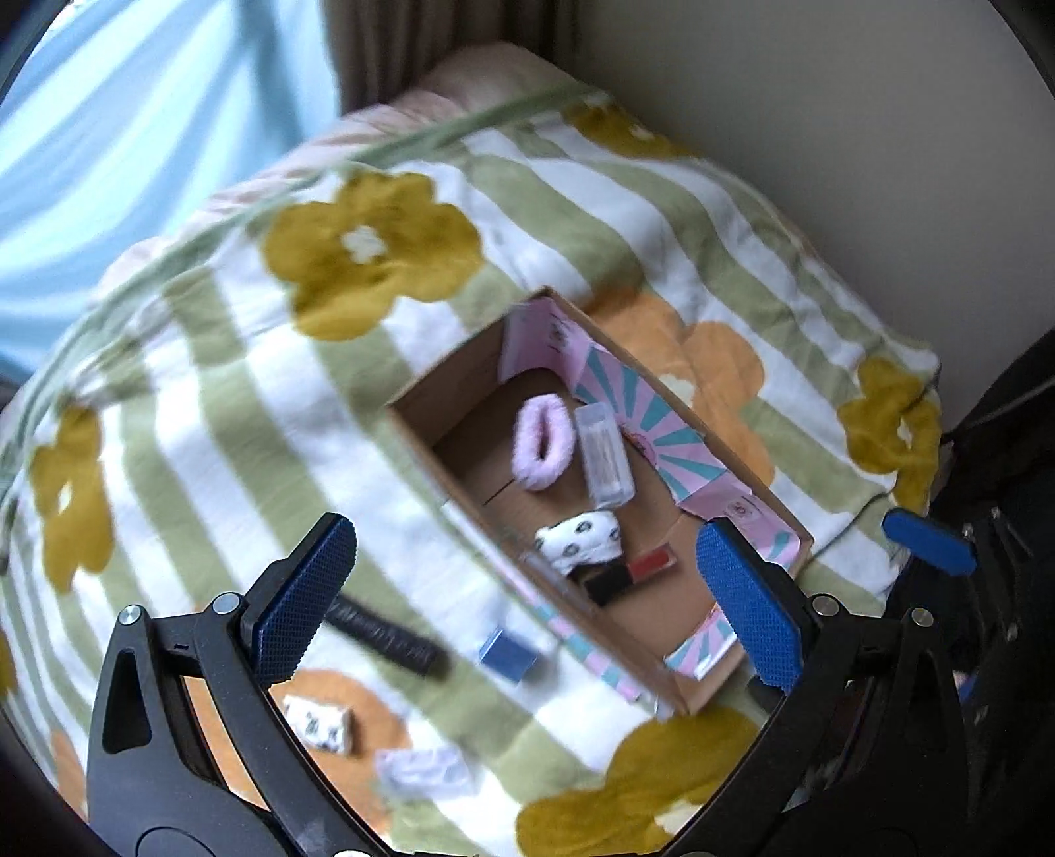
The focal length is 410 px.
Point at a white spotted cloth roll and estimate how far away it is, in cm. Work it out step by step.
Location: (581, 541)
Endpoints: (572, 517), (587, 566)
Span in the image = sqrt((587 - 572)^2 + (566 - 517)^2) = 51 px
True span: about 4.7 cm
Depth = focal length * true span / span in the image = 410 * 4.7 / 51 = 37.8 cm
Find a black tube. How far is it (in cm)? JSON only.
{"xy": [390, 637], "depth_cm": 31.3}
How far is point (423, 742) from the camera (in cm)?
28.8
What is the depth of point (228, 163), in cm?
53.3
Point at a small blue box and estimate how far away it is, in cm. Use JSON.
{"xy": [508, 656], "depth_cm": 30.7}
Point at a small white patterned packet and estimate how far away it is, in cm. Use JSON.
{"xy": [320, 722], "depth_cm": 26.4}
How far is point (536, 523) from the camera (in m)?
0.376
